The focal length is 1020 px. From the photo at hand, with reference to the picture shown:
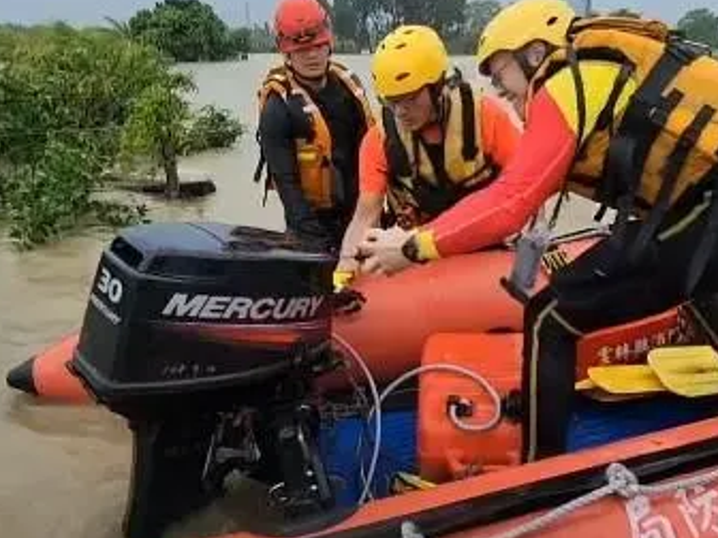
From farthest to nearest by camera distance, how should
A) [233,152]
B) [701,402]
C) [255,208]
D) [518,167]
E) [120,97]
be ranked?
[233,152] → [120,97] → [255,208] → [701,402] → [518,167]

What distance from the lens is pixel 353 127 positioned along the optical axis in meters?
3.71

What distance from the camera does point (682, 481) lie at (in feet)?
6.52

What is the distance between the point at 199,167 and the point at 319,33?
6311mm

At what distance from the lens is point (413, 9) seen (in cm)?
884

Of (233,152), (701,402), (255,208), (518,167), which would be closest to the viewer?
(518,167)

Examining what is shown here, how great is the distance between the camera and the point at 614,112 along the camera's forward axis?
2079 mm

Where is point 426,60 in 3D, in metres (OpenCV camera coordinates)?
(0.18, -0.56, 2.74)

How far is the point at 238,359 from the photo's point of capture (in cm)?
211

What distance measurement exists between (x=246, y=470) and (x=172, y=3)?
21817 mm

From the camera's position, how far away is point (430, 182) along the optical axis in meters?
3.15

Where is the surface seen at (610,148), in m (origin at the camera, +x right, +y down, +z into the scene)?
(0.52, -0.25, 2.10)

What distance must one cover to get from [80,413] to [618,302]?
1.90m

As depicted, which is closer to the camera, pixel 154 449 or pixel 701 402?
pixel 154 449

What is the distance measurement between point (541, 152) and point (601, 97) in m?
0.17

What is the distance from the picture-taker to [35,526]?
2.52 meters

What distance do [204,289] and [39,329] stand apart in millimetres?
2508

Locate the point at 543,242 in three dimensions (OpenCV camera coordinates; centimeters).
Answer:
(40, -6, 221)

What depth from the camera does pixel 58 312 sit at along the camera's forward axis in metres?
4.57

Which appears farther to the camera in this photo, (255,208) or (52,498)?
(255,208)

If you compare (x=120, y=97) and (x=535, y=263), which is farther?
(x=120, y=97)

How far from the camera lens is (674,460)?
2051 millimetres

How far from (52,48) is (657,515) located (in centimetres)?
945
